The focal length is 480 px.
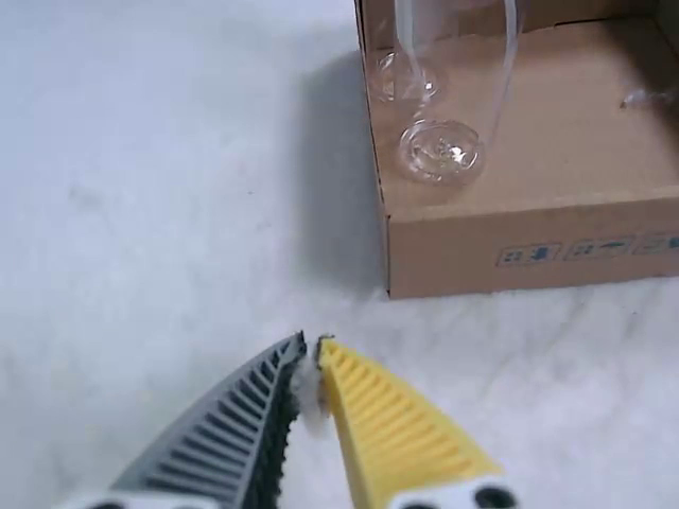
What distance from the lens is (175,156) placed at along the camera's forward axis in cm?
24.9

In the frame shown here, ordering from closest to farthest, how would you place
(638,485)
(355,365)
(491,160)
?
(355,365) → (638,485) → (491,160)

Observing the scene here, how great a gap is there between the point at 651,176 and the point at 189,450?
0.23m

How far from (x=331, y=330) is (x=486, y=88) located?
0.16 m

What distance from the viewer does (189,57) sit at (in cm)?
29.0

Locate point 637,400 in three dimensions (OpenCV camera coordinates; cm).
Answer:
(10.8, 5.3, 17.4)

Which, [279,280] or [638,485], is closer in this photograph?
[638,485]

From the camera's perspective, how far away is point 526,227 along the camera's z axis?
6.53 inches

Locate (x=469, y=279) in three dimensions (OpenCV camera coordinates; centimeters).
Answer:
(5.2, 1.0, 19.3)

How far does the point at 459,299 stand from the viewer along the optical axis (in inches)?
7.87

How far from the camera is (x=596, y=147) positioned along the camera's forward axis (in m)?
0.23

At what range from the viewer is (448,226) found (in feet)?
0.54

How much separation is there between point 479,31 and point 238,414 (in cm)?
26.0

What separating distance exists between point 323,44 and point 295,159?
0.09 m

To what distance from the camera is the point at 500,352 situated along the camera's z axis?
18.6 centimetres

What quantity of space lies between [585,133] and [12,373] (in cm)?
28.0

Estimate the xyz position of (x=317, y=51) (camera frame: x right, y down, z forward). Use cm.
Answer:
(-1.3, -12.1, 28.6)

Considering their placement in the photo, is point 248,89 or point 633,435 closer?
point 633,435

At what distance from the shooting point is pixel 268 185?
0.23 meters

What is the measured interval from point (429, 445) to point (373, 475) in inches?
0.51

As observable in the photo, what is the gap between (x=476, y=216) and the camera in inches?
6.29

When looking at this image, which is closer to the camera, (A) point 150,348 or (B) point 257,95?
(A) point 150,348

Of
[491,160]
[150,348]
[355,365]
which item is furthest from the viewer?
[491,160]
